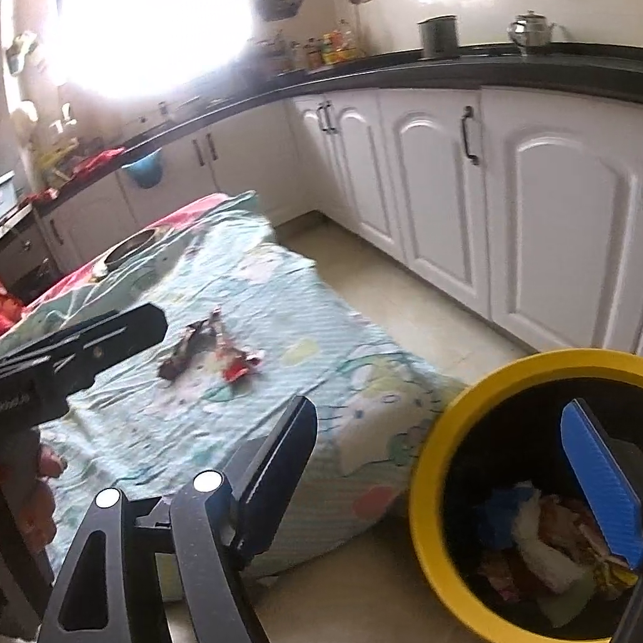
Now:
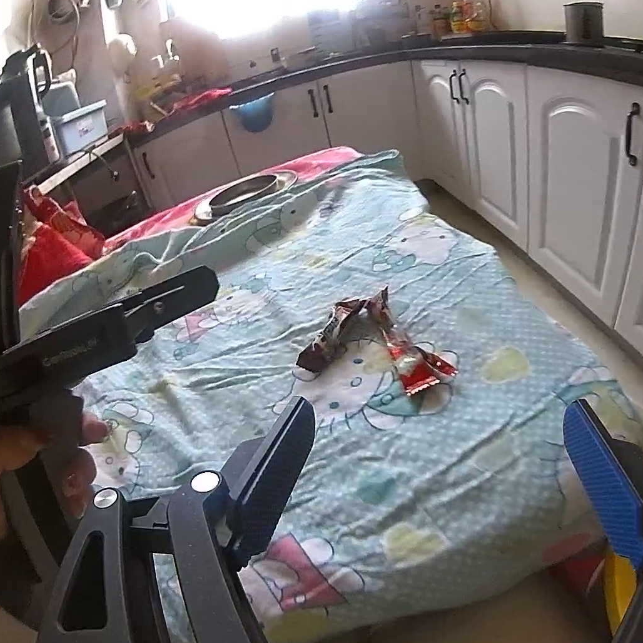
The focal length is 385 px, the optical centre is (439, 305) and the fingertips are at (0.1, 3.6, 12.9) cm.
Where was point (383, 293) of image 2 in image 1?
[214, 313]
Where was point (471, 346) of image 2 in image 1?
[277, 342]
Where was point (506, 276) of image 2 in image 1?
[314, 283]
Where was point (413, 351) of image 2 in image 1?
[231, 352]
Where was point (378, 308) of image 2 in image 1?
[216, 326]
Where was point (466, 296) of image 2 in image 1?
[280, 305]
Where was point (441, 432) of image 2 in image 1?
[247, 408]
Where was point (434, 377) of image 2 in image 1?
[245, 369]
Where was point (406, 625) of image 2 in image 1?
[255, 582]
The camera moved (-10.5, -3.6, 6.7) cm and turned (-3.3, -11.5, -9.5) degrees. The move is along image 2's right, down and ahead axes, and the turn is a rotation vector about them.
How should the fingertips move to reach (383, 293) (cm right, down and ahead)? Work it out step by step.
Match in image 1: (214, 313)
Lens distortion: too large to triangulate
Estimated depth ≈ 31.2 cm
Right of the camera = (x − centre x) × depth ÷ focal length = (383 − 439) × 31.2 ÷ 385 = -4.5 cm
Down from the camera = (y − centre y) × depth ÷ focal length = (293 − 305) × 31.2 ÷ 385 = -1.0 cm
Offset = (right, down, depth) − fingertips = (-4.5, -1.0, 31.2) − (0.1, 3.6, 12.9) = (-4.6, -4.6, 18.3) cm
Between the fingers? no
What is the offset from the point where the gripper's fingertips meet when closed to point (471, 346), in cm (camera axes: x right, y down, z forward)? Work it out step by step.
Match in image 1: (277, 342)
Lens distortion: too large to triangulate
Estimated depth ≈ 28.6 cm
Right of the camera = (x − centre x) × depth ÷ focal length = (471 − 439) × 28.6 ÷ 385 = 2.4 cm
Down from the camera = (y − centre y) × depth ÷ focal length = (346 − 305) × 28.6 ÷ 385 = 3.0 cm
Offset = (right, down, depth) − fingertips = (2.4, 3.0, 28.6) − (0.1, 3.6, 12.9) = (2.3, -0.6, 15.7) cm
Between the fingers? no
